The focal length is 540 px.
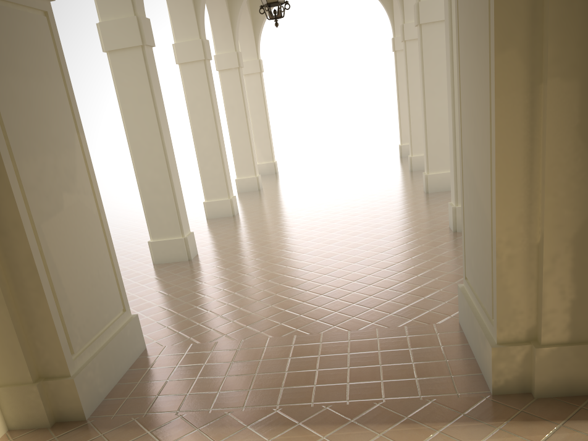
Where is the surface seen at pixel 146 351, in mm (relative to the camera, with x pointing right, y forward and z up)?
(-1673, 5986, -1472)

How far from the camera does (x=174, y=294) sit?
7.90 meters

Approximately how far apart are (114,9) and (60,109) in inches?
177

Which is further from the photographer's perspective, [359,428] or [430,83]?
[430,83]

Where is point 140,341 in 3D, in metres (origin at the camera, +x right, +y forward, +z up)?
(-1.73, 5.96, -1.35)

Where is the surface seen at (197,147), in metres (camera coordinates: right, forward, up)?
(-2.30, 13.27, 1.69)

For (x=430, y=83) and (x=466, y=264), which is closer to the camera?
(x=466, y=264)

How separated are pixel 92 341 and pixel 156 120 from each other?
16.7ft

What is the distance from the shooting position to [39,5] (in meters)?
5.14

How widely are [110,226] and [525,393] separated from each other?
12.5m

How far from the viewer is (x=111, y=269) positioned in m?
5.66

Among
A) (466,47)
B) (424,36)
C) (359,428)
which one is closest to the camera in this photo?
(359,428)

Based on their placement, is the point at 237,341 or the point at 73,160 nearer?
the point at 73,160

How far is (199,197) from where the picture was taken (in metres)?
17.4

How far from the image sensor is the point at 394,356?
16.6ft

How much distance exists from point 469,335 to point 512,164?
6.19ft

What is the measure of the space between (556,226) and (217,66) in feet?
46.3

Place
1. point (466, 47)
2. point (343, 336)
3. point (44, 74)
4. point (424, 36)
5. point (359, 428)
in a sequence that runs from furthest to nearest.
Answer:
point (424, 36)
point (343, 336)
point (44, 74)
point (466, 47)
point (359, 428)

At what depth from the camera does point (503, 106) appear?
12.4 feet

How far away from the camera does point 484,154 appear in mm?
4175

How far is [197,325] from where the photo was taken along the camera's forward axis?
21.5ft

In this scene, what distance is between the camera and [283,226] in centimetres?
1146

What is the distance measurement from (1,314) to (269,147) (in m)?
16.8
